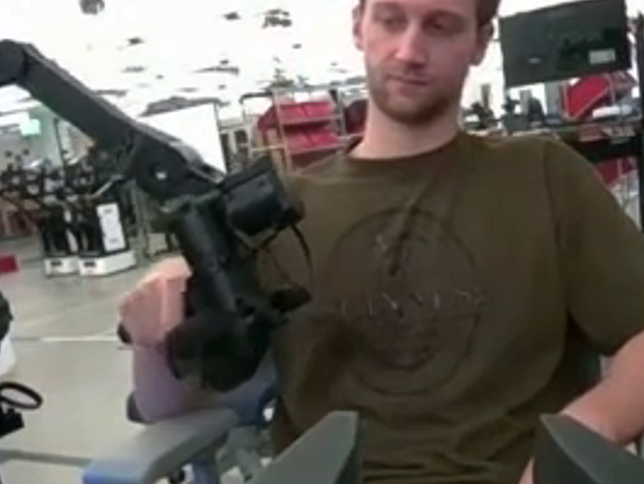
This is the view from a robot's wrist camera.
What's the z-distance of the surface at x=577, y=190 from the camera in centimeters? Digits only.
71.9
What distance separates the surface at x=506, y=468 from the surface at x=424, y=232 in centimeters? Digits only.
22.8
Find the depth of the surface at x=394, y=419. Report lengths in centimeters. Digits only.
71.4
distance from the surface at x=219, y=15 to the surface at x=428, y=66 in centimeters? Digits only.
388.0
what depth is the surface at x=506, y=468 at
Report lengths in centimeters. Digits only.
69.3
